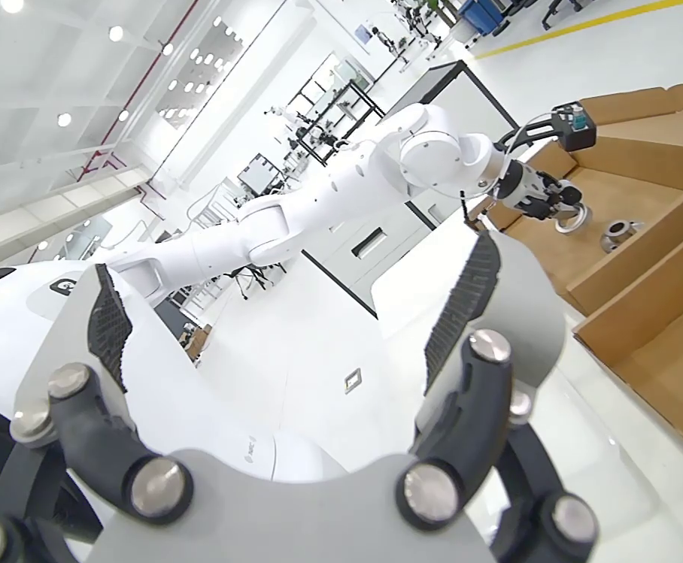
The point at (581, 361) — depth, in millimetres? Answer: 441
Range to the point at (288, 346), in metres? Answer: 3.260
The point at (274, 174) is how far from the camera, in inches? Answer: 202.5
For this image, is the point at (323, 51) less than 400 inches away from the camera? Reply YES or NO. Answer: YES
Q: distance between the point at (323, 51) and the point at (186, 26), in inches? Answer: 82.6
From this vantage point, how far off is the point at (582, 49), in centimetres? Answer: 259.5
